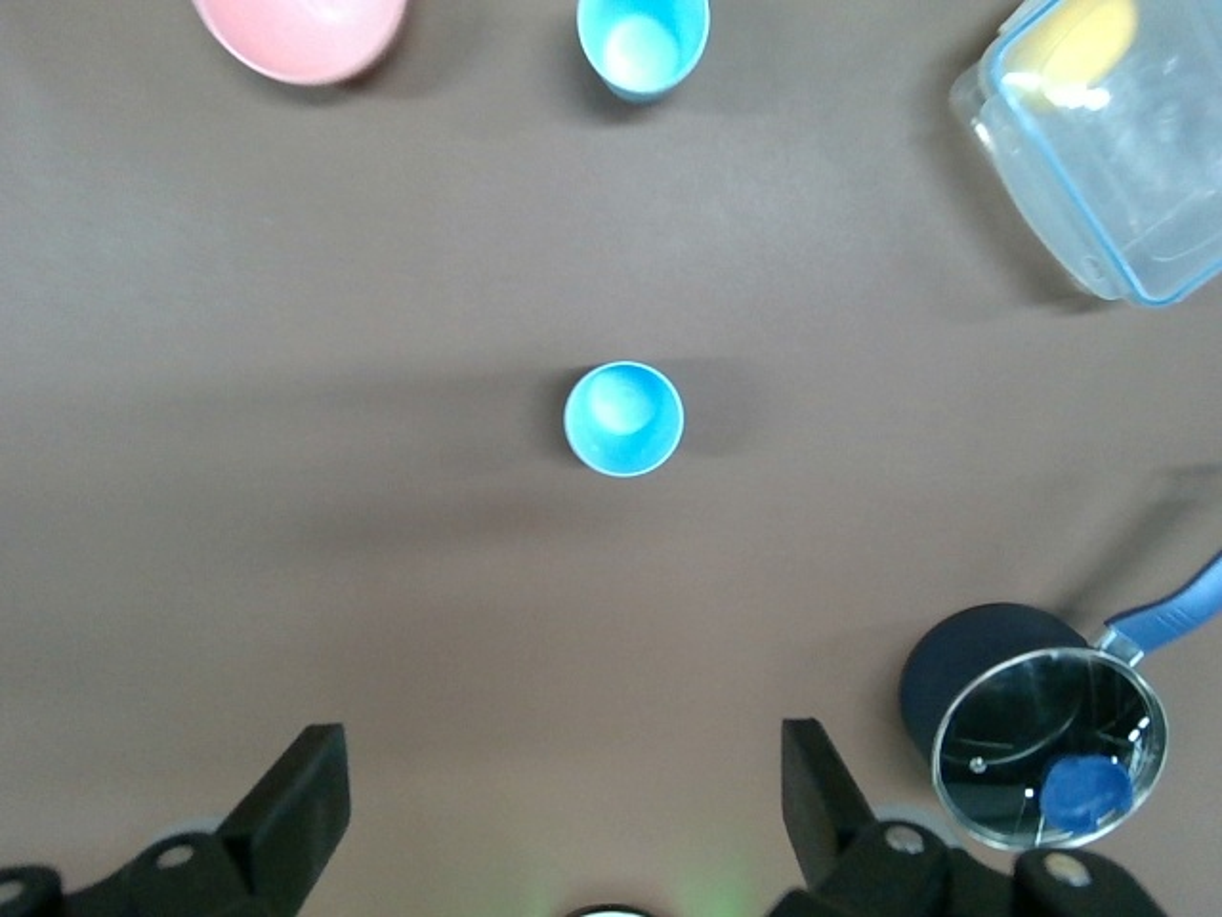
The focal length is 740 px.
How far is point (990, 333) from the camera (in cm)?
54.3
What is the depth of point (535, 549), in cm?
59.5
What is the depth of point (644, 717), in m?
0.63
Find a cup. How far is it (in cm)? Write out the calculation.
Position in the image: (642, 46)
Opposite edges: (585, 51), (703, 51)
Size in pixels = 703 − 585 = 118 px
Physical size ≈ 7.6 cm
Distance = focal length × physical size / size in pixels = 740 × 7.6 / 118 = 47.7 cm
